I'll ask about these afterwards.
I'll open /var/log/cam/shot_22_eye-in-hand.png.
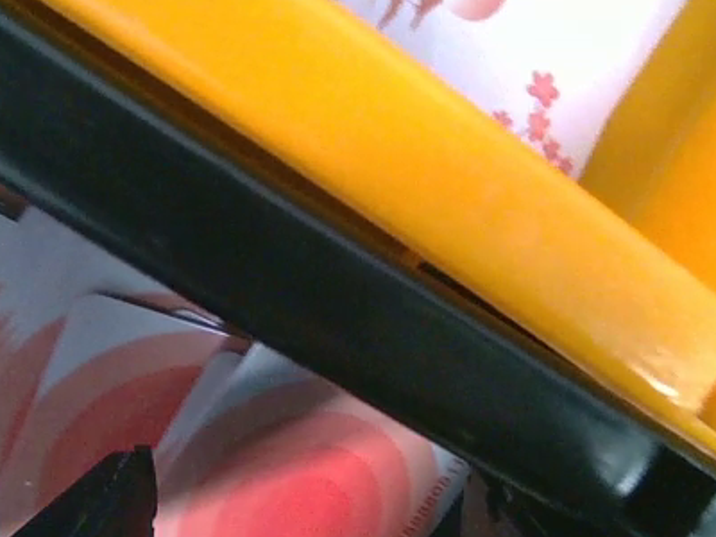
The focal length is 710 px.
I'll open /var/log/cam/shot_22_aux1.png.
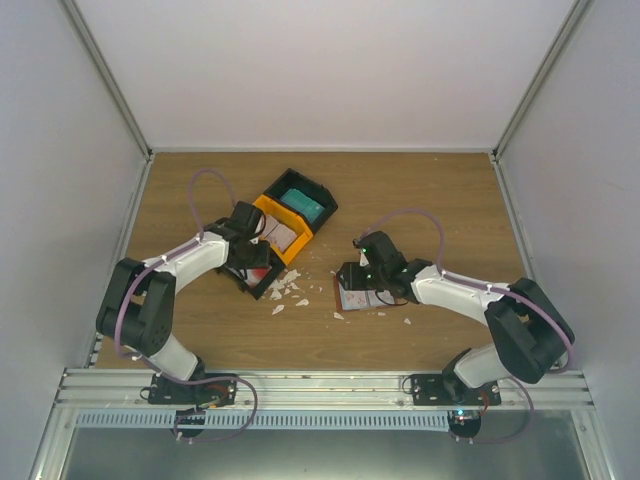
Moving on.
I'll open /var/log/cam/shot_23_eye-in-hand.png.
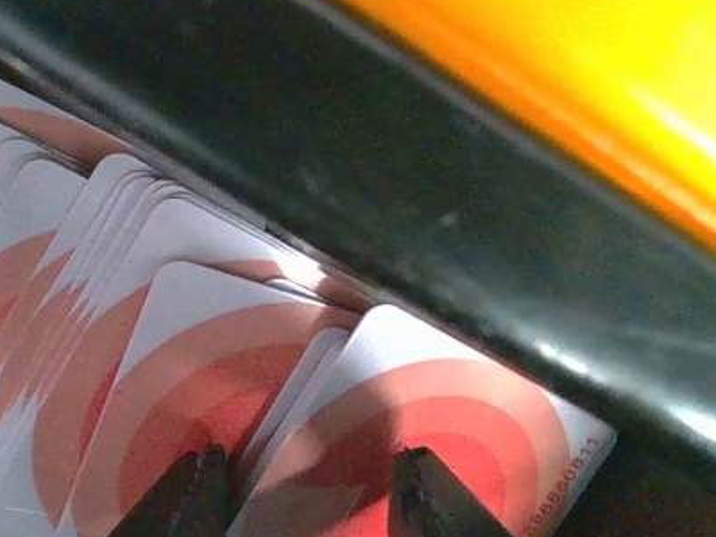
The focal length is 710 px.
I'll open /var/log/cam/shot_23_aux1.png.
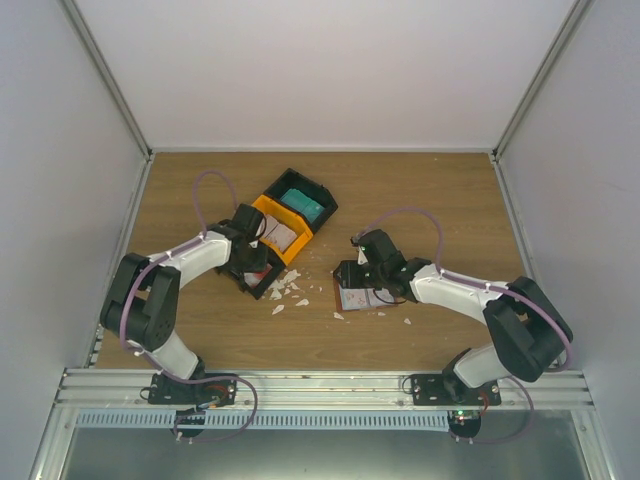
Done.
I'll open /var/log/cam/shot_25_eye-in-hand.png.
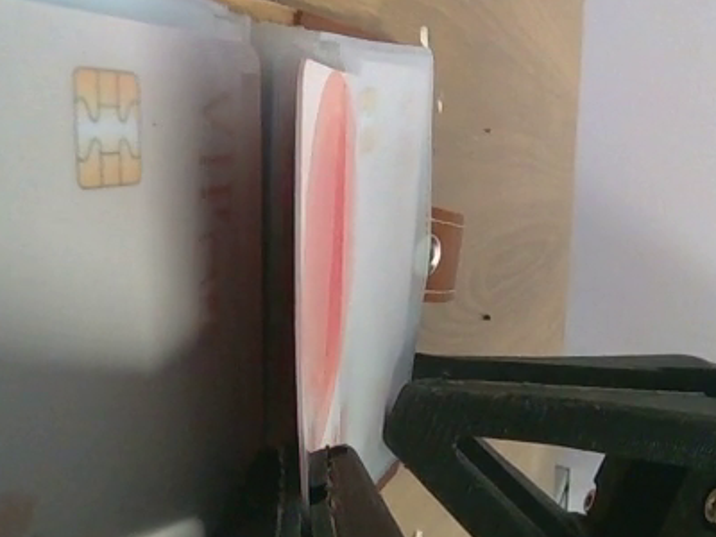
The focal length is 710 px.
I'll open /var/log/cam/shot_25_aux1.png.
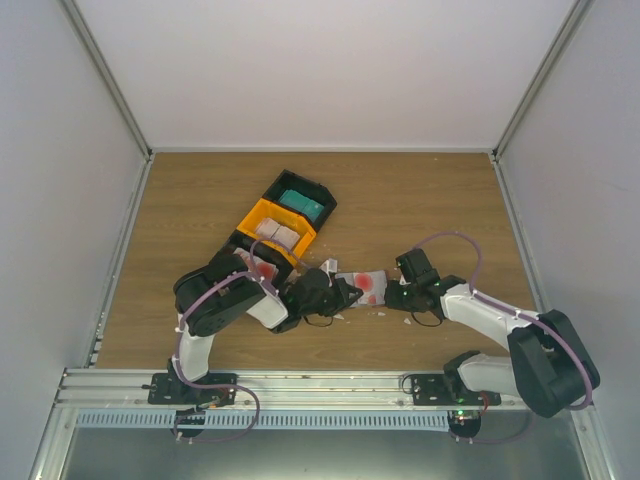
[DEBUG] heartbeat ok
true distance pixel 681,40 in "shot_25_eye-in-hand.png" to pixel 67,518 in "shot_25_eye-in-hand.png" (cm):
54.2
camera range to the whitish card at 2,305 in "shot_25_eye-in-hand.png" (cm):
6.2
